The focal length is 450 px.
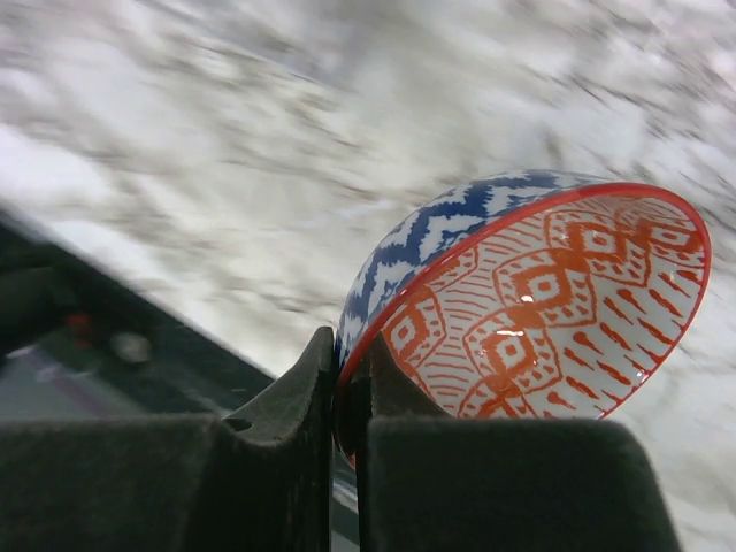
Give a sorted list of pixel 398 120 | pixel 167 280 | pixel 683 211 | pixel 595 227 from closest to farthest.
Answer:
pixel 683 211
pixel 595 227
pixel 398 120
pixel 167 280

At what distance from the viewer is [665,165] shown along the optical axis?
20.6 cm

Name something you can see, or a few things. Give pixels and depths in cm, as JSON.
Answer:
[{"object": "red-and-blue patterned bowl", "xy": [518, 309], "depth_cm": 17.9}]

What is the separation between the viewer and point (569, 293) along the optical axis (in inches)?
6.80

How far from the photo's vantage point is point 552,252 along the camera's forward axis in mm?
166

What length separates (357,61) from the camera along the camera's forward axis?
229mm

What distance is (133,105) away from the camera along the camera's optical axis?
0.28 m

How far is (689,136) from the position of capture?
198 millimetres

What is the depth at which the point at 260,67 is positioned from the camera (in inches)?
9.67

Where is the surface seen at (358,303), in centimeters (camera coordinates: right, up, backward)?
(-0.3, -0.6, -11.5)

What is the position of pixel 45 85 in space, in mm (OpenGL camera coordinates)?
(-216, 128, -297)

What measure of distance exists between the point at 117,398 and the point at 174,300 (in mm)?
156

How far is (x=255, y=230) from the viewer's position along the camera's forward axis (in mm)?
295

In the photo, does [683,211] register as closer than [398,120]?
Yes

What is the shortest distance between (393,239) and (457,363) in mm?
81

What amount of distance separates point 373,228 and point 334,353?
157mm

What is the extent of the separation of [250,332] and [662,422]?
276 millimetres

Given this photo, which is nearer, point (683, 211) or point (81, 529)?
point (81, 529)
